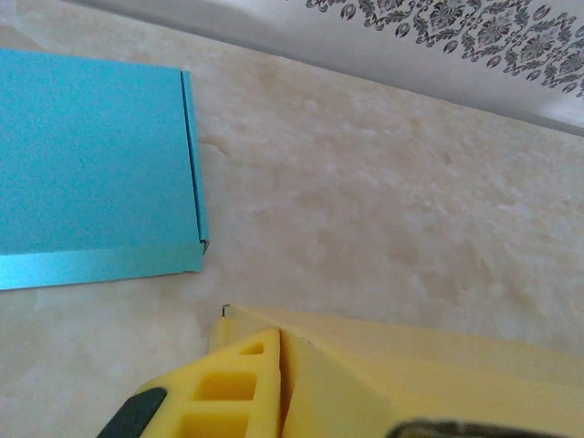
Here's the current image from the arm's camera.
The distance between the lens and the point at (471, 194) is 0.336 m.
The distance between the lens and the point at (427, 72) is 0.388 m.
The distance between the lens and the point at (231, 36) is 0.333 m.
